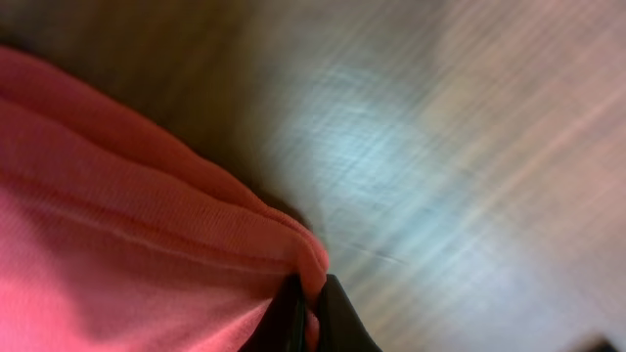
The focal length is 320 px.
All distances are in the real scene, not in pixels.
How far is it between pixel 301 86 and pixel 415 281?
85 mm

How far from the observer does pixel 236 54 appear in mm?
64

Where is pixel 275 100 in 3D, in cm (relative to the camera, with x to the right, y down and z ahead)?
(-0.8, -1.6, 7.0)

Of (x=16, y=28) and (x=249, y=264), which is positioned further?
(x=249, y=264)

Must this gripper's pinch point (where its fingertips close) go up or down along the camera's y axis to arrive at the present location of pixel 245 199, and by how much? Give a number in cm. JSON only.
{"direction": "up", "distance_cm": 2.8}

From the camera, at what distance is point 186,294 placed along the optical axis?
0.293 ft

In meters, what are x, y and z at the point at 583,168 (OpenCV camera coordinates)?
(0.092, -0.002, 0.106)

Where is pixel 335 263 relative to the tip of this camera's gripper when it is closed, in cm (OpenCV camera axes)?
(0.8, -0.7, 0.6)

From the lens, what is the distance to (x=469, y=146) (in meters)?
0.09

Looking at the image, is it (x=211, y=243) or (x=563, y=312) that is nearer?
(x=211, y=243)

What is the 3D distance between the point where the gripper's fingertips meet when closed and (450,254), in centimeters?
5.4

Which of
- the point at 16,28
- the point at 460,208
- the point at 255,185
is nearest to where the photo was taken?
the point at 16,28

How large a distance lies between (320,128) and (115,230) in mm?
55

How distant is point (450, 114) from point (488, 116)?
0.48 inches

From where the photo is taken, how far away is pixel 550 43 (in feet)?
0.26

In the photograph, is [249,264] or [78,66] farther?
[249,264]

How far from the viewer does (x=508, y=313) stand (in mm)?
145

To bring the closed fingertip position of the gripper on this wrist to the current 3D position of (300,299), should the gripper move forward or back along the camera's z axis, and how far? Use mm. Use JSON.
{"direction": "back", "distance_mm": 19}

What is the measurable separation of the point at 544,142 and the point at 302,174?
7.5cm

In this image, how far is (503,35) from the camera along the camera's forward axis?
0.245ft

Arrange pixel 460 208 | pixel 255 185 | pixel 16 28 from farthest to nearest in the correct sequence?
pixel 460 208
pixel 255 185
pixel 16 28

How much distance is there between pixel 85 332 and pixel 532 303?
17.7 centimetres

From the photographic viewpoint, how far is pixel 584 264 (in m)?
0.14

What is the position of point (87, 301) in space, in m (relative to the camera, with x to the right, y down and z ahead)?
(-0.059, 0.034, 0.084)

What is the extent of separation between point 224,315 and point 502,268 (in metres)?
0.11

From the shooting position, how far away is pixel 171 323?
0.307ft

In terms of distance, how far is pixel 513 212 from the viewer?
0.11 meters
